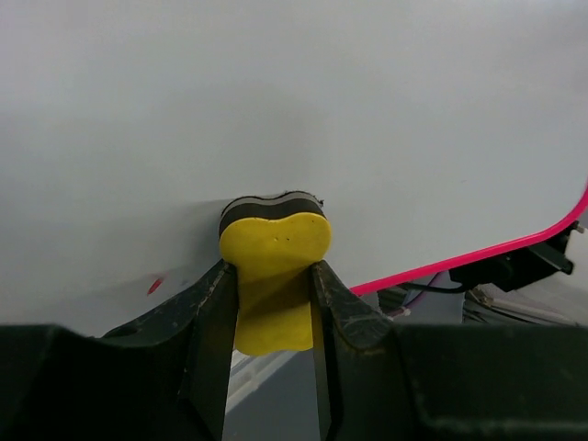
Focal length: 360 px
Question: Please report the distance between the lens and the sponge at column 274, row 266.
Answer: ~13.8 centimetres.

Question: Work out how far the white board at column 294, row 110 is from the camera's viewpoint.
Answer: ~12.6 centimetres.

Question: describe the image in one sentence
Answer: A close, dim view of black gripper fingers around a yellow object with a dark layered end, against a large pale surface with a pink edge and some dark clutter at the lower right.

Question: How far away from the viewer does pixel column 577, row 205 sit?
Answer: ~16.6 centimetres.

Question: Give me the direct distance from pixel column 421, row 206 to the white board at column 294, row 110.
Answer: ~6.9 centimetres.

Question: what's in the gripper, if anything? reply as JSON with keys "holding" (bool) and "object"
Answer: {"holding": true, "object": "yellow object with a dark layered end"}

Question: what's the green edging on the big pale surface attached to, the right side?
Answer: The edging is pink, not green; it runs along the lower right.

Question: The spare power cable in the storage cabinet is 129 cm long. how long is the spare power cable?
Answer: The spare power cable is 129 cm long.

